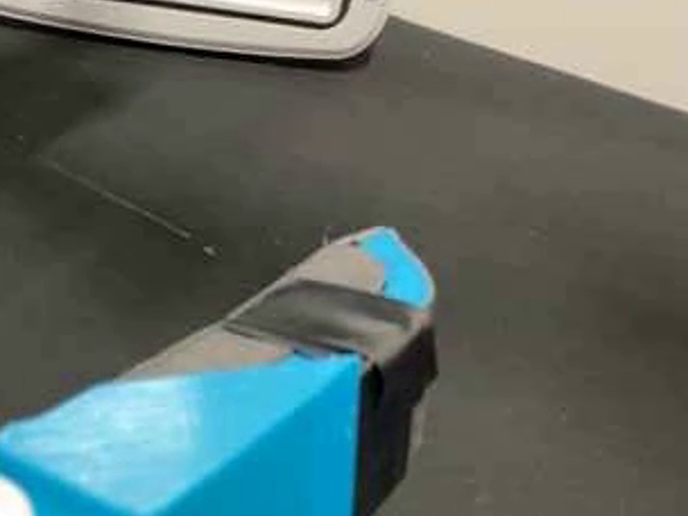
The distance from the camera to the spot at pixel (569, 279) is 47 cm.
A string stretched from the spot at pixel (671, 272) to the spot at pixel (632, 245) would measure 2 cm.
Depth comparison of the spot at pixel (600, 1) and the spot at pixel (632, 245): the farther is the spot at pixel (600, 1).
